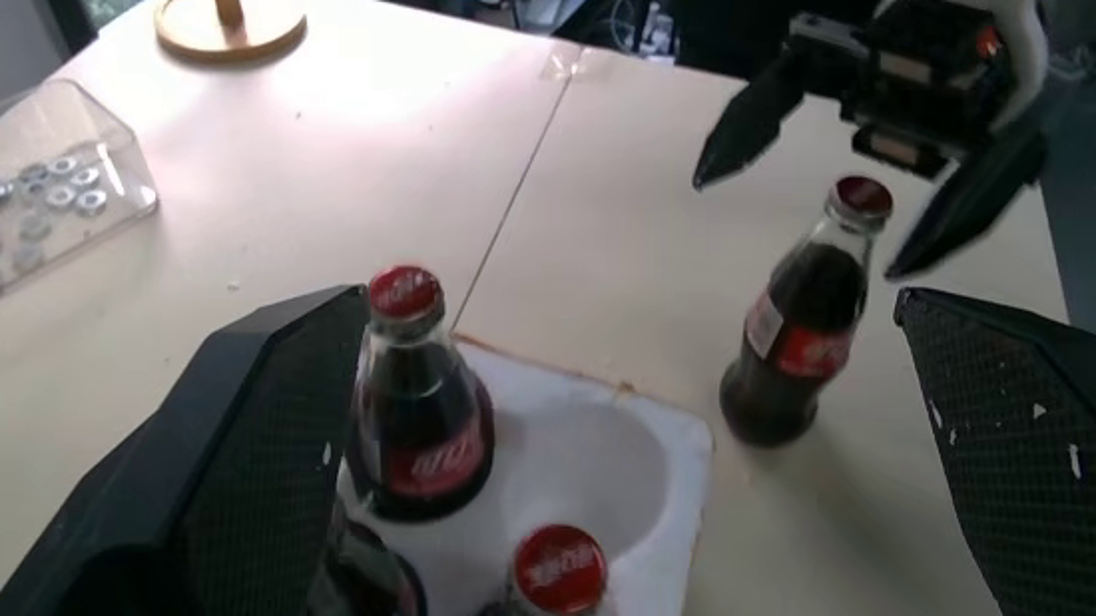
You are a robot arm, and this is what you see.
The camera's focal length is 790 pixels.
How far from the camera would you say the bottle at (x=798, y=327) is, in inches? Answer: The bottle at (x=798, y=327) sits about 14.9 in away.
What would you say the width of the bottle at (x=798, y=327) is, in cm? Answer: Just about 4.7 cm.
